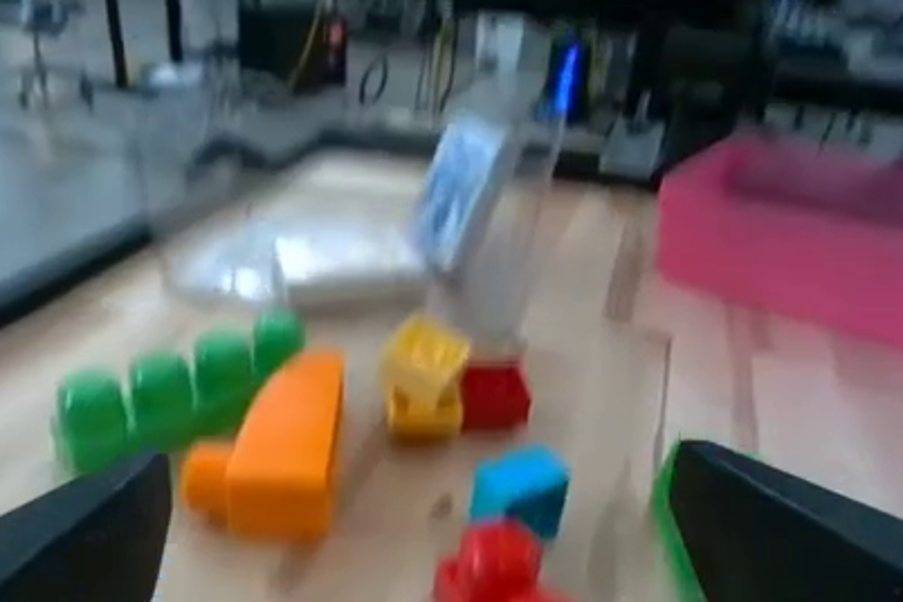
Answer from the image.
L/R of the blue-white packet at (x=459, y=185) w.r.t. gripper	right
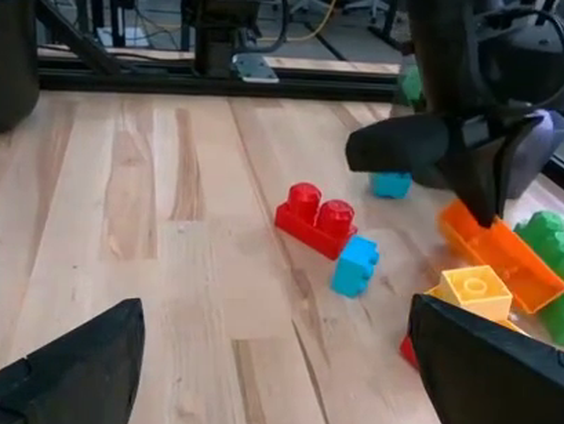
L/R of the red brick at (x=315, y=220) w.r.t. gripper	right
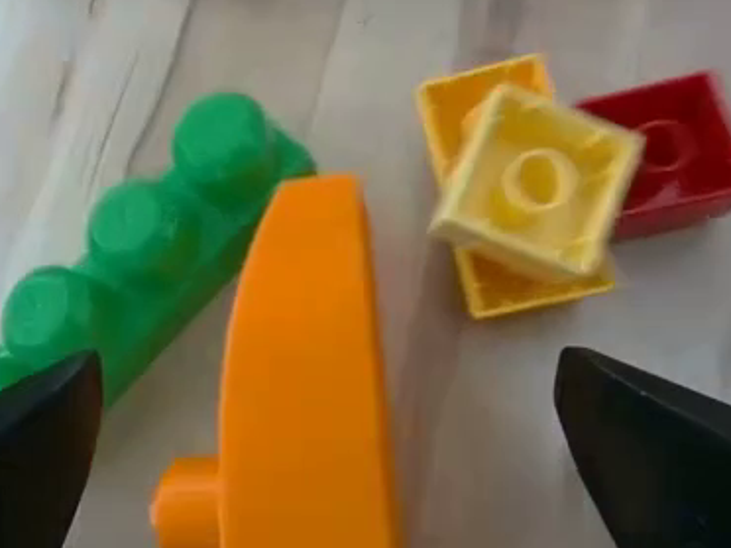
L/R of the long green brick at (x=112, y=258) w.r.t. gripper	left
